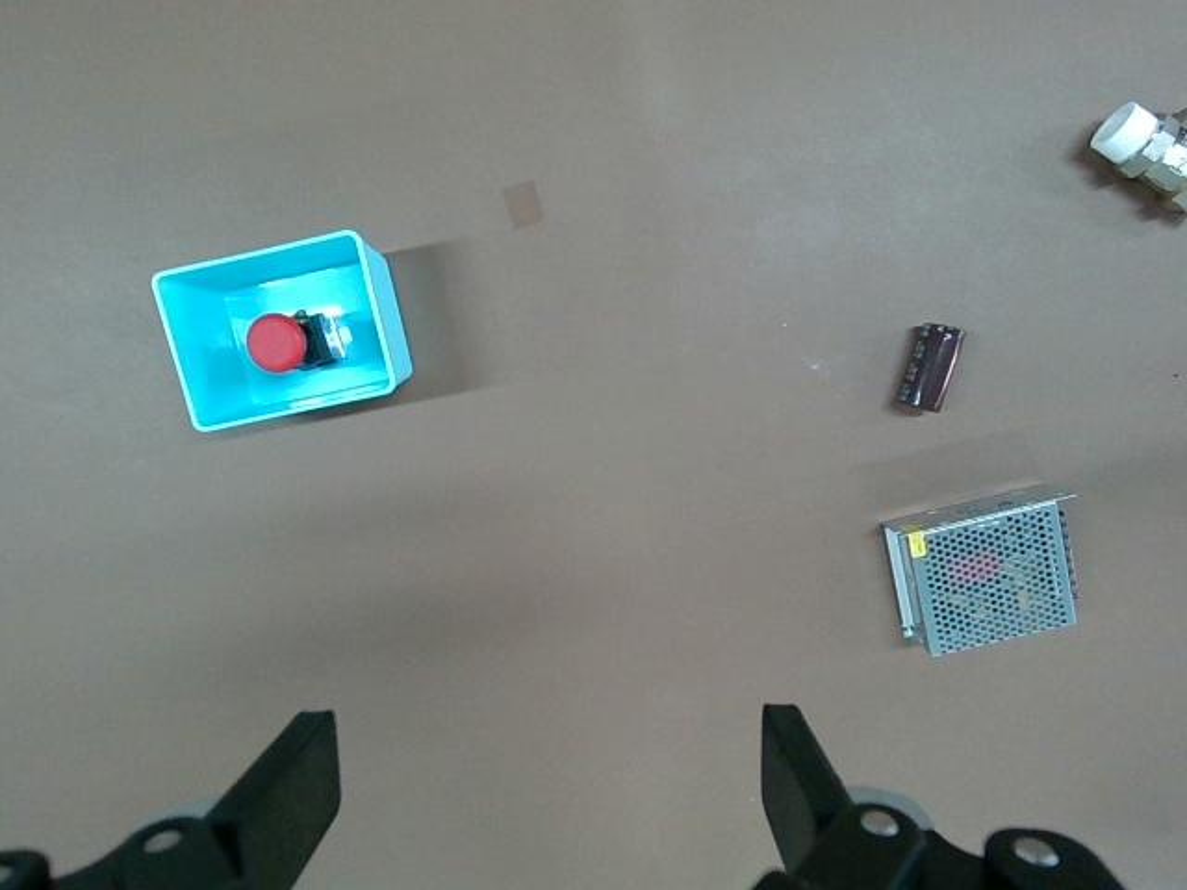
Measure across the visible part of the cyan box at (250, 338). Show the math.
Actual size ≈ 15.2 cm
Opposite edges: (172, 356), (397, 306)
Size in pixels = √((397 - 172)² + (356 - 306)²) = 230 px
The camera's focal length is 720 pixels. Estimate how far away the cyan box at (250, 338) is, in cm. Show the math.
Depth = focal length × actual size / size in pixels = 720 × 15.2 / 230 = 47.6 cm
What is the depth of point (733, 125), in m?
0.512
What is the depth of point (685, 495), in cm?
55.6
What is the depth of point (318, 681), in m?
0.587
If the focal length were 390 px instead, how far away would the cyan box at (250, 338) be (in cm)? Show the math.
Depth = focal length × actual size / size in pixels = 390 × 15.2 / 230 = 25.8 cm
